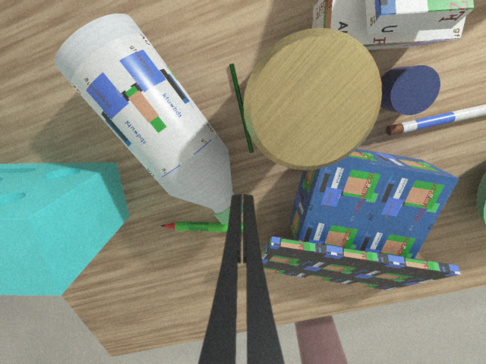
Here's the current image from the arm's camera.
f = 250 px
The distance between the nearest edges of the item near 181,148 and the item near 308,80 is 3.3 cm.
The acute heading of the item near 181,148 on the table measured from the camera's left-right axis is 55 degrees.
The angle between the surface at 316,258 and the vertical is 54 degrees.
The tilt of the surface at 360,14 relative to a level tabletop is 0 degrees.
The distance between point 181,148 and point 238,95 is 8.1 cm.
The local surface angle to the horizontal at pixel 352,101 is 0 degrees.
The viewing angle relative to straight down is 23 degrees.
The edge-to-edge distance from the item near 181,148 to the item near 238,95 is 2.5 cm.
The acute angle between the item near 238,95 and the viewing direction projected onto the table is 18 degrees.
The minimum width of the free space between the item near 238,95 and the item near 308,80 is 0.6 cm.
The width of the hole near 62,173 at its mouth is 3.0 cm.
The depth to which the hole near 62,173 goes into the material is 0.7 cm.
